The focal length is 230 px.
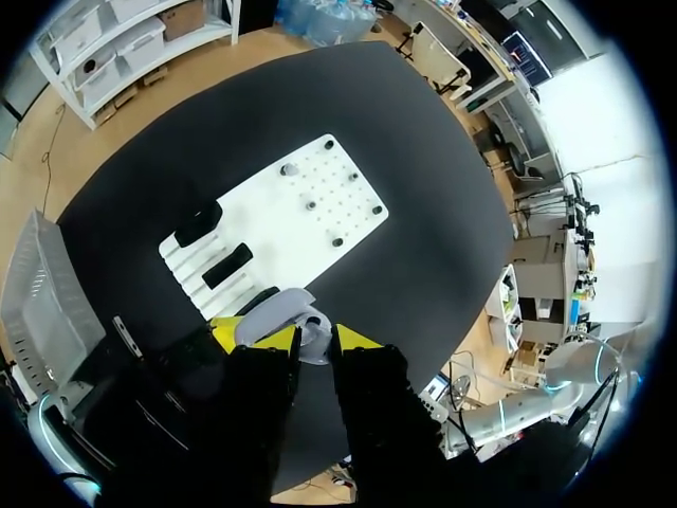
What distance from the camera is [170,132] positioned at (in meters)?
0.246

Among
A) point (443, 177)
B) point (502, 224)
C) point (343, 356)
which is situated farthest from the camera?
point (502, 224)

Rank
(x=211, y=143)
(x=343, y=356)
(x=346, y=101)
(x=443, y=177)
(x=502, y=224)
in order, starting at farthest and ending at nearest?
(x=502, y=224)
(x=443, y=177)
(x=346, y=101)
(x=211, y=143)
(x=343, y=356)

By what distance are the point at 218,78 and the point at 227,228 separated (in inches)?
52.76

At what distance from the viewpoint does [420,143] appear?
37.8 centimetres

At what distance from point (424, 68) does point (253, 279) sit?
5.655ft

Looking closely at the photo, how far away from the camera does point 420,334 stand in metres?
0.347

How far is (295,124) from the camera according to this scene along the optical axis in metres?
0.305

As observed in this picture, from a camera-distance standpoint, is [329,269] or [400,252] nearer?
[329,269]

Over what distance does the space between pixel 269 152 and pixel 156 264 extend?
8.64 inches

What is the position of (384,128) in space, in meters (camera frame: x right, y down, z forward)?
(0.108, -0.214, 0.354)

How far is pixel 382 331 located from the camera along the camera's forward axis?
32.4 centimetres

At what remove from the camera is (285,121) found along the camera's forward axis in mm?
300

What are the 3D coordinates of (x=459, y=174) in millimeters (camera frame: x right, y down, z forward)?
(296, -160, 409)

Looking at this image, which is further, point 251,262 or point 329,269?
point 329,269

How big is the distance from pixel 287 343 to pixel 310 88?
390 millimetres

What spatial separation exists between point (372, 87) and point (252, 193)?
0.326 m

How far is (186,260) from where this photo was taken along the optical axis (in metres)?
0.242

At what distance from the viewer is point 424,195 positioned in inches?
14.47

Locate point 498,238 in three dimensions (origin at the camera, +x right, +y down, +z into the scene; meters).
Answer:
(0.445, -0.021, 0.446)

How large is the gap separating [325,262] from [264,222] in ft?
0.310

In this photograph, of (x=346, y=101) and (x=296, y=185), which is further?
(x=346, y=101)

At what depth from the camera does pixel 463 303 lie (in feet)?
1.266
